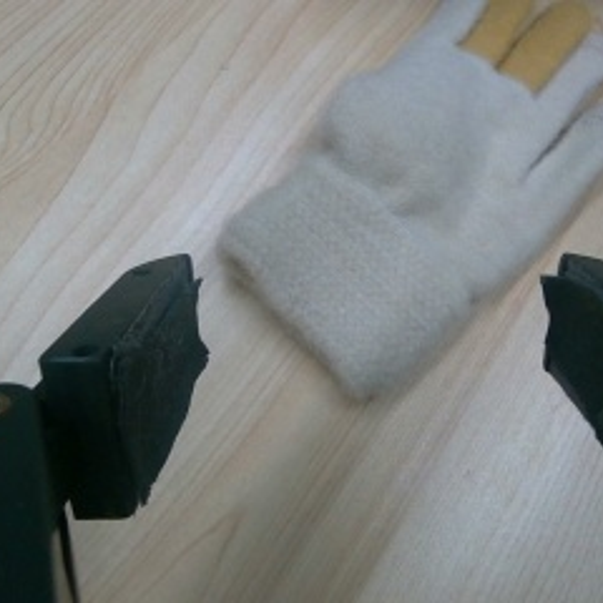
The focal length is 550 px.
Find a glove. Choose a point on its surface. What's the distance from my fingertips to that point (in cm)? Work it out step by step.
Where the fingertips would meet: at (363, 278), depth ≈ 10.8 cm
Glove: at (458, 154), depth ≈ 19.3 cm
Ahead = object depth - fingertip depth = 19.3 - 10.8 = 8.5 cm
Right of the fingertips ≈ 3.7 cm
Down from the fingertips ≈ -4.7 cm
Distance = sqrt(ahead^2 + right^2 + down^2) = sqrt(8.5^2 + 3.7^2 + (-4.7)^2) = 10.4 cm
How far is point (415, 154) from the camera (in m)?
0.182
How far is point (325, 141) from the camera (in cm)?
18.5
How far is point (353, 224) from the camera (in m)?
0.179
